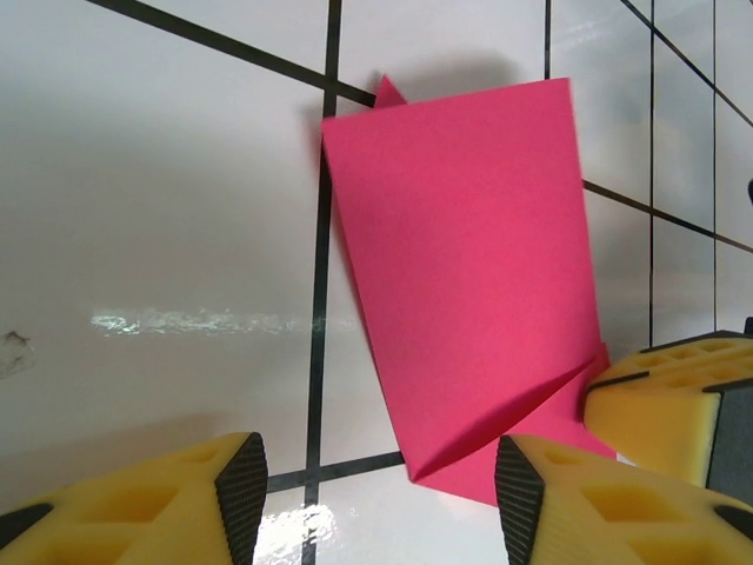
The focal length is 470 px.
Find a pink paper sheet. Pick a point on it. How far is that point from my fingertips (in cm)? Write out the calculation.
Where the fingertips would meet: at (381, 454), depth ≈ 9.4 cm
Pink paper sheet: at (459, 188), depth ≈ 13.5 cm
Forward = object depth - fingertip depth = 13.5 - 9.4 = 4.1 cm
Right of the fingertips ≈ 2.3 cm
Down from the fingertips ≈ -6.2 cm
Distance = sqrt(forward^2 + right^2 + down^2) = sqrt(4.1^2 + 2.3^2 + (-6.2)^2) = 7.8 cm
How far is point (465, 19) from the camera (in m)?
0.155
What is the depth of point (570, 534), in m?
0.062
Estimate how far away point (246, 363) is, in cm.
10.6
